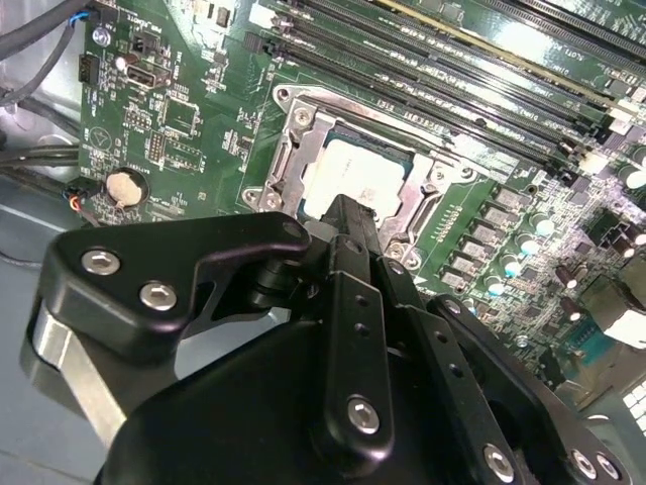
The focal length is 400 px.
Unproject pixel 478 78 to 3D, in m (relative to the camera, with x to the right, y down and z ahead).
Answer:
(0.068, -0.070, 0.170)

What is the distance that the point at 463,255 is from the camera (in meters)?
0.210

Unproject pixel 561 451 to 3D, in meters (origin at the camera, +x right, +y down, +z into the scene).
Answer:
(0.048, 0.042, 0.078)

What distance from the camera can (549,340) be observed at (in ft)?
0.771

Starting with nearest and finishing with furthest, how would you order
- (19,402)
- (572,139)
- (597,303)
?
(19,402) → (572,139) → (597,303)

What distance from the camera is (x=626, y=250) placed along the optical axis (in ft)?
0.618

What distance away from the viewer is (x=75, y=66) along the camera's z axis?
8.17 inches

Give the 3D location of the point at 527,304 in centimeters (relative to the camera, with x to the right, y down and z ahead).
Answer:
(11.7, 3.6, 22.5)

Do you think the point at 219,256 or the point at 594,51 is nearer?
the point at 219,256

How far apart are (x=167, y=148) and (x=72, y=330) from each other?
159 mm

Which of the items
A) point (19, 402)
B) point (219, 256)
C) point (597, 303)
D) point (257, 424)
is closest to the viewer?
point (257, 424)

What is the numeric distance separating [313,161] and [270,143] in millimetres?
25

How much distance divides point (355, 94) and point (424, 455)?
5.98 inches

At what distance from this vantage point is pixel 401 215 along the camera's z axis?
202 millimetres

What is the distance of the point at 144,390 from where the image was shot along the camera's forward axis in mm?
65

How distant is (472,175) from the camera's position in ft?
0.631

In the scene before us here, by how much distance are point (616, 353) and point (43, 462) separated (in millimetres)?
267

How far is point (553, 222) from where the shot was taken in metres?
0.199

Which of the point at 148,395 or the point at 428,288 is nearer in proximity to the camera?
the point at 148,395

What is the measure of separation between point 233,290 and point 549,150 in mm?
156

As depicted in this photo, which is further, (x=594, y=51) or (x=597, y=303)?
(x=597, y=303)

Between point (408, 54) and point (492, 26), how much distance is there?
0.113ft

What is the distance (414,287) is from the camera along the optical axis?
0.122 meters
